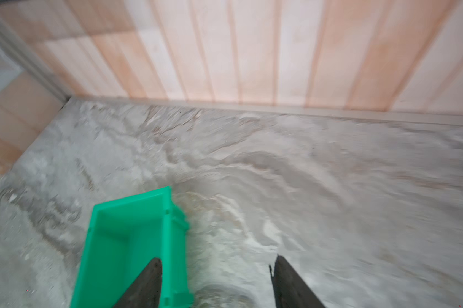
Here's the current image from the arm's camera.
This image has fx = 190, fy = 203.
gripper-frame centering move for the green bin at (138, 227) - left by 13.2 centimetres, down by 15.0 centimetres
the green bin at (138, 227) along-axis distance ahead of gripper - 17.5 centimetres
